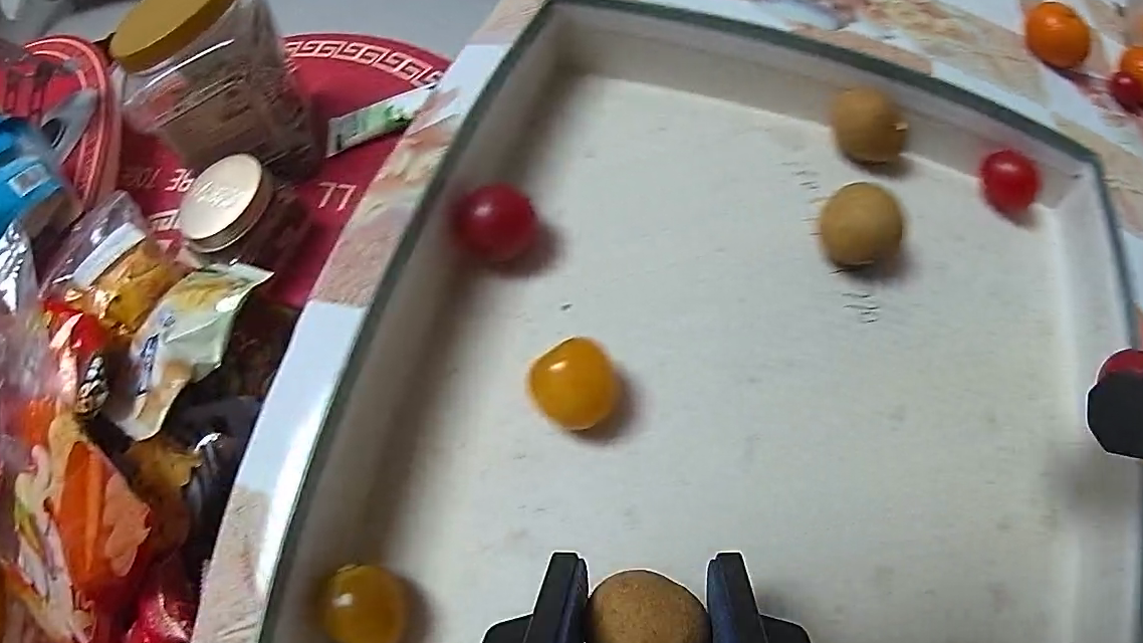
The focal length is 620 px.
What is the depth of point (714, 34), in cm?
18.1
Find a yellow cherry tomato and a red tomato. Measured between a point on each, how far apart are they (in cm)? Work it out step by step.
Yellow cherry tomato: at (572, 381), depth ~ 14.3 cm
Red tomato: at (493, 222), depth ~ 15.8 cm
Difference in the image plane ~ 5.0 cm
Depth difference = 15.8 - 14.3 = 1.5 cm
Total distance = sqrt(difference in the image plane**2 + depth difference**2) = sqrt(5.0**2 + 1.5**2) = 5.2 cm
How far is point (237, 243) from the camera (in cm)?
33.8
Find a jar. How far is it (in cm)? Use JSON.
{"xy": [237, 213], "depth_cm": 32.6}
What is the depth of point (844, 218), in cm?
16.3
